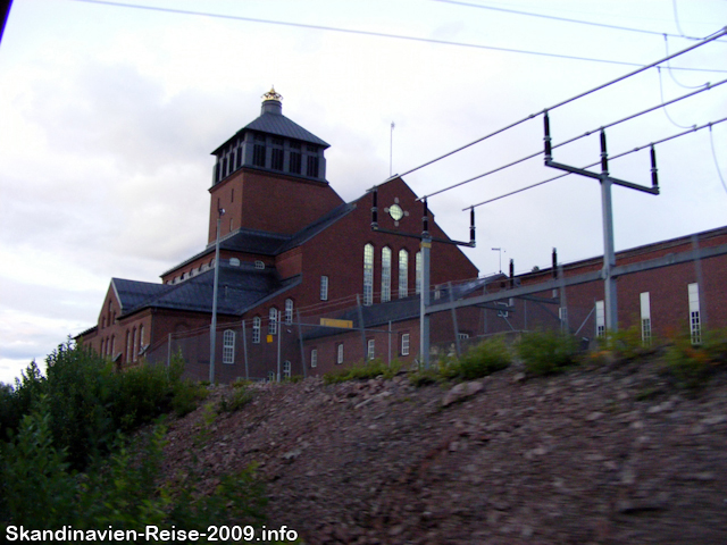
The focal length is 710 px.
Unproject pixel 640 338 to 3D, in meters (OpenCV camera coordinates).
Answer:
(3.56, 0.85, 9.11)

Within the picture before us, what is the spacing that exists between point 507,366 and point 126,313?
203 ft

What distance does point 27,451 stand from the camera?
7.36m

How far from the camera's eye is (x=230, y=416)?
53.5ft

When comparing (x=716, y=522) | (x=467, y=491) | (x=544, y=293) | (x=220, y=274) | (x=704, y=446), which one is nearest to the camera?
(x=716, y=522)

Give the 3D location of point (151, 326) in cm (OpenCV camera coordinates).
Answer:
(-1805, 460, 6031)

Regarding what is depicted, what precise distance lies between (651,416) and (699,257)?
2.87m

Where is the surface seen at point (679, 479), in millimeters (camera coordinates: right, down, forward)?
(2663, 1745, 5961)

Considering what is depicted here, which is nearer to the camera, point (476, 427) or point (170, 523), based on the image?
point (170, 523)

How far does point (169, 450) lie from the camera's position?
642 inches

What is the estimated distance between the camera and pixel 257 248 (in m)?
72.2

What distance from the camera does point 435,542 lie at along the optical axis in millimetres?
6859

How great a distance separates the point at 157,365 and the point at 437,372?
1309 centimetres

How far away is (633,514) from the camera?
5797 millimetres

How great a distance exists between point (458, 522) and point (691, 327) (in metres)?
3.79

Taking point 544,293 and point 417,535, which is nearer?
point 417,535

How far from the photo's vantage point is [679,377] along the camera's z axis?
7730mm

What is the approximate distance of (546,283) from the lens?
37.4 ft

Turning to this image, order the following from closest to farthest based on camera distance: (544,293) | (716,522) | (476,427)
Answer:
(716,522)
(476,427)
(544,293)

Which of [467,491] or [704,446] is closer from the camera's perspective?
[704,446]

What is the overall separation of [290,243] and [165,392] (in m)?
52.4

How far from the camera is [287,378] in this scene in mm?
18375

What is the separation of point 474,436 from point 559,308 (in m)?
4.03
